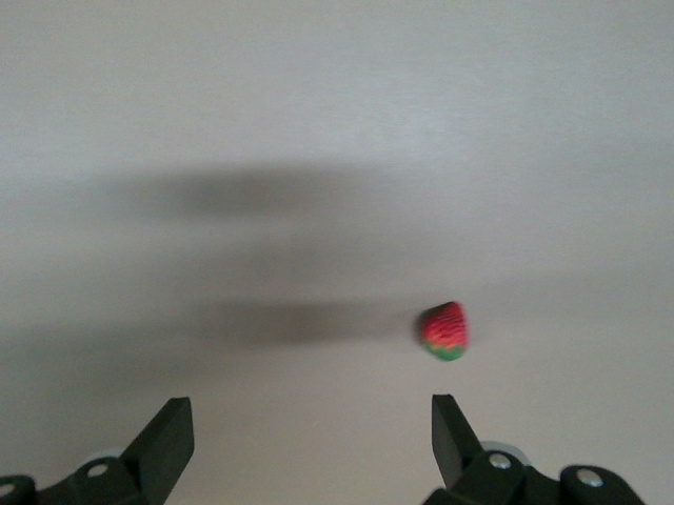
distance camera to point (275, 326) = 0.282 m
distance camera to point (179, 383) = 0.290 m
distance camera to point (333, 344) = 0.286 m
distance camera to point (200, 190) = 0.259 m
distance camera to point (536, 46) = 0.242 m
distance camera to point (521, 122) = 0.252 m
